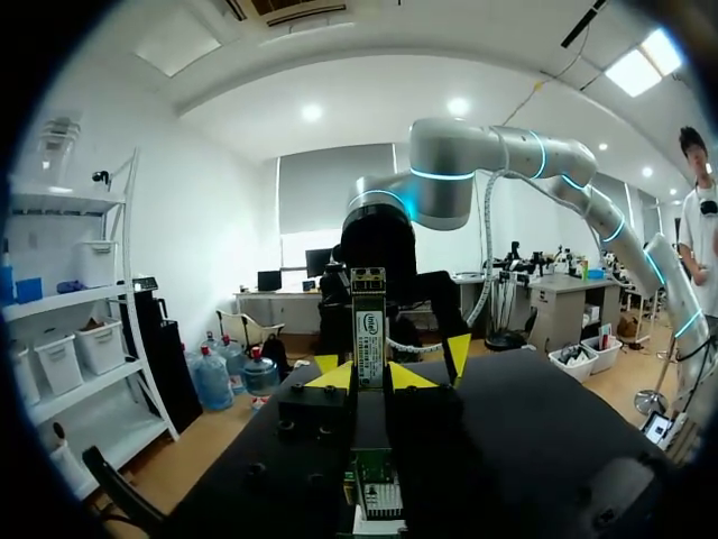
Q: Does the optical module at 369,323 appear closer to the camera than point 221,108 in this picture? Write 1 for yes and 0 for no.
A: 1
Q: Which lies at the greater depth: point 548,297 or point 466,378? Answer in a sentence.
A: Point 548,297 sits farther back.
